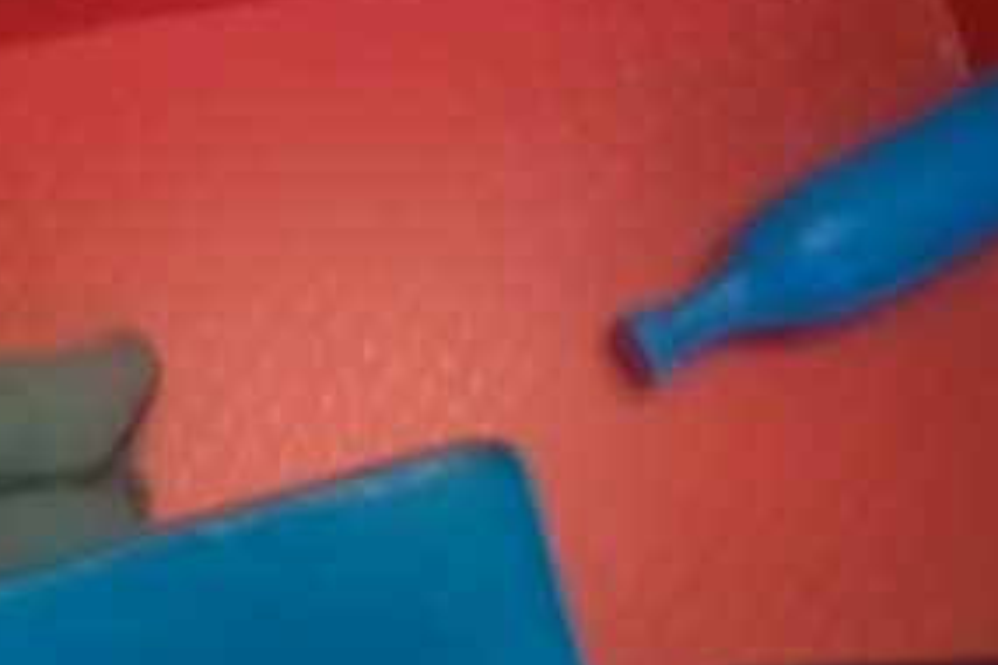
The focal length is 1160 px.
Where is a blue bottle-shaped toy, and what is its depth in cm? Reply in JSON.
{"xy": [870, 229], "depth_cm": 25.0}
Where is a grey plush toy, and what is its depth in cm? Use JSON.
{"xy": [26, 425], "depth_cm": 24.3}
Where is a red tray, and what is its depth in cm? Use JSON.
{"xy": [323, 40], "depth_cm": 28.0}
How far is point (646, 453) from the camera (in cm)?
26.8
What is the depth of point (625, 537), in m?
0.266
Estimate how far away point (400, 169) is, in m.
0.276
